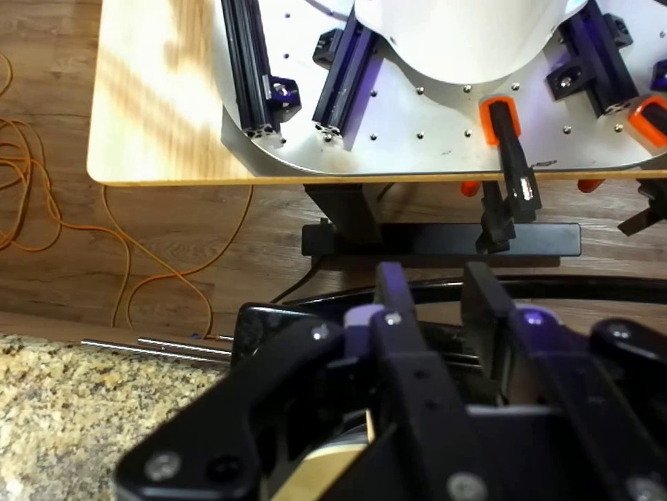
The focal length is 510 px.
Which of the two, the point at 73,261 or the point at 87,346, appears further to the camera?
the point at 73,261

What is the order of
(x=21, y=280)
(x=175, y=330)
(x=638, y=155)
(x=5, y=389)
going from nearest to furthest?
(x=638, y=155), (x=5, y=389), (x=175, y=330), (x=21, y=280)

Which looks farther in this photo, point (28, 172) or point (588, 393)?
point (28, 172)

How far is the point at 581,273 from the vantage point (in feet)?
4.071

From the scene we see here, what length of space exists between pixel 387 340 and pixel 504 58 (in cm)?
35.9

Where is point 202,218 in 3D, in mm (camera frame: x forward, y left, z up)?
(1416, 361, 89)

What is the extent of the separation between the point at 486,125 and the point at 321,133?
0.140 meters

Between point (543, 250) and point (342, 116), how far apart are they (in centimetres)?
92.7

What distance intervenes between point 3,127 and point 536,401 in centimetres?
184.2

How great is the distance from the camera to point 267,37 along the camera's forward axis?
468 mm

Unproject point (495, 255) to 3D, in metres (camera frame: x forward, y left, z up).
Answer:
(1.236, -0.395, -0.013)

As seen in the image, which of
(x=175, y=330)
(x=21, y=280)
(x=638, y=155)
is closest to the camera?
(x=638, y=155)

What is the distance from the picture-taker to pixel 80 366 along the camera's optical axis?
1.624 feet

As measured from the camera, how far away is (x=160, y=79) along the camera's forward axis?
1.615 feet

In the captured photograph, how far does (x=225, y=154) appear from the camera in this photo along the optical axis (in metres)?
0.470

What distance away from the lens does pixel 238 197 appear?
4.623 ft

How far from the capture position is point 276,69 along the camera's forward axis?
461 millimetres

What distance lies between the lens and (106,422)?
482mm

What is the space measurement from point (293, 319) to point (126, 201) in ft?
3.953

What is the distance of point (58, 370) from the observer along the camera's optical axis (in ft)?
1.633

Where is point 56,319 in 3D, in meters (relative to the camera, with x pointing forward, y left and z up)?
(1.441, 0.772, -0.193)

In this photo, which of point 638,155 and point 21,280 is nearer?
point 638,155

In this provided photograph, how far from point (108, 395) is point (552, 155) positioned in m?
0.453
